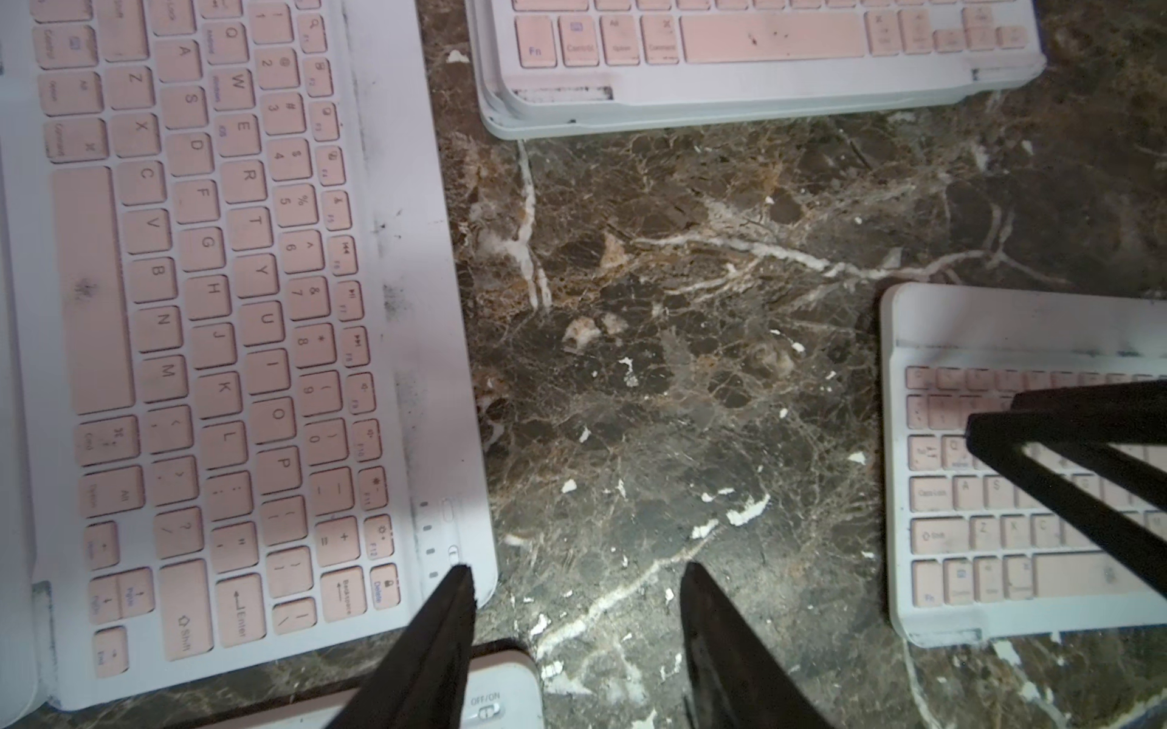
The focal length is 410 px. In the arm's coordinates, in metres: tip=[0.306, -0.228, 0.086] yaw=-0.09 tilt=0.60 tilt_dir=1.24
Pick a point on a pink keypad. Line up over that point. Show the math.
Pink keypad: pixel (251, 314)
Going straight down, the gripper lands at: (547, 510)
Error right in the picture ~ -0.108 m
Error up in the picture ~ 0.071 m
Picture right, in the arm's axes = (cos(yaw), sin(yaw)) = (cos(-0.09), sin(-0.09)) = (0.996, -0.090)
Picture up, in the arm's axes = (-sin(yaw), cos(yaw)) = (0.090, 0.996)
Move = error right * picture right + error up * picture up = -0.108 * (0.996, -0.090) + 0.071 * (0.090, 0.996) = (-0.101, 0.080) m
Target = tip + move = (0.306, -0.228) + (-0.101, 0.080) = (0.205, -0.148) m
Length of the move = sqrt((-0.101)**2 + 0.080**2) = 0.129 m
Lined up before the move (within 0.02 m)? 0.129 >= 0.02, so no
